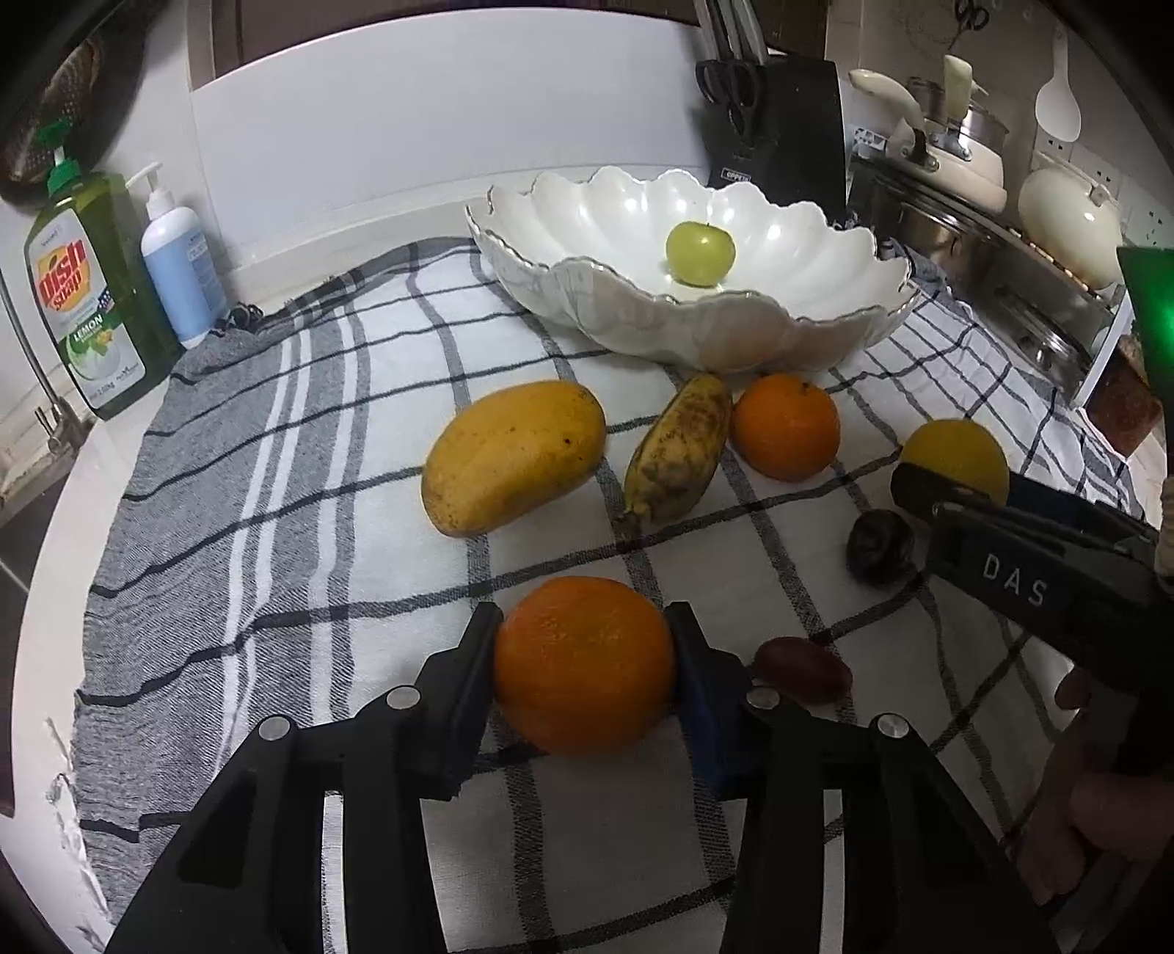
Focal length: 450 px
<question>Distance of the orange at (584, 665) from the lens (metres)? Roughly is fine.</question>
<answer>approximately 0.09 m</answer>
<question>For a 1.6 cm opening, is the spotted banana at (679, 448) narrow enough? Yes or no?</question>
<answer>no</answer>
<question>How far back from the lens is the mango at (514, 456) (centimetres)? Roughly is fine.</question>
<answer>approximately 15 cm</answer>
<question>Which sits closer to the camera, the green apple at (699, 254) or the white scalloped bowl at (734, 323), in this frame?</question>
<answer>the white scalloped bowl</answer>
